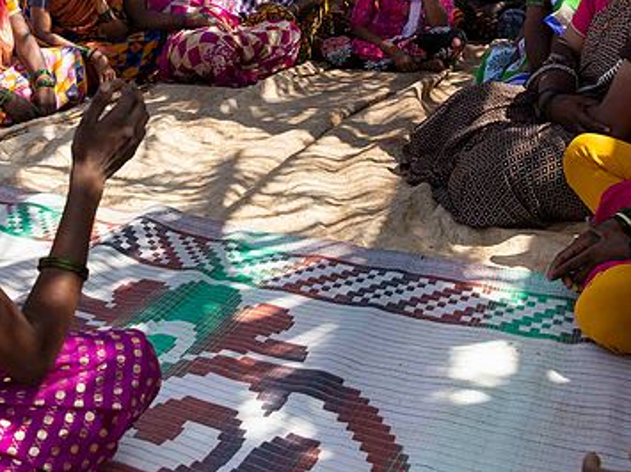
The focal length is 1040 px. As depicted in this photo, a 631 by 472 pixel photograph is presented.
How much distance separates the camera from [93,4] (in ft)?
21.4

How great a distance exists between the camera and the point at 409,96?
6.22 metres

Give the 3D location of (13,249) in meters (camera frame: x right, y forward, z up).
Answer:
(-1.10, 3.73, -0.05)

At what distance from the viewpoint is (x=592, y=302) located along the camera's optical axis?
3046mm

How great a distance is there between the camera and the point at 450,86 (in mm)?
6642

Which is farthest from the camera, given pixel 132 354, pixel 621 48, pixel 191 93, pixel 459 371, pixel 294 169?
pixel 191 93

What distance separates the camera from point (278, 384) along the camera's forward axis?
2.91m

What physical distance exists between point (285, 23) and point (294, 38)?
11 centimetres

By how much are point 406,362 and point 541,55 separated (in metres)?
2.39

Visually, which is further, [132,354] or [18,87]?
[18,87]

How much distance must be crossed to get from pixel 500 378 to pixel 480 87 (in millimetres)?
2116

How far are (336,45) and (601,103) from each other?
3.55 meters

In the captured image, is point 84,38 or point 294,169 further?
point 84,38

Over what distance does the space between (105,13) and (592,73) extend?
3.46 metres

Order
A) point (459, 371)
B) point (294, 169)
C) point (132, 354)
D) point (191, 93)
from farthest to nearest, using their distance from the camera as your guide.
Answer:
point (191, 93) > point (294, 169) > point (459, 371) > point (132, 354)

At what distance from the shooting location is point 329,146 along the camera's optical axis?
540cm

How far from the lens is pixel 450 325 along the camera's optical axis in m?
3.26

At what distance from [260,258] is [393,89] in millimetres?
3046

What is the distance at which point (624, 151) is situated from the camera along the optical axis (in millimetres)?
3671

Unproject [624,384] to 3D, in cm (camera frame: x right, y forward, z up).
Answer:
(81, 292, -39)

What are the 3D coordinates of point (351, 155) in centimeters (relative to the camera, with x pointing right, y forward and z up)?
(17, 527, 40)

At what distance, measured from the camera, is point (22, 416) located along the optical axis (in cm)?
211

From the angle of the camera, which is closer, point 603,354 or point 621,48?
point 603,354
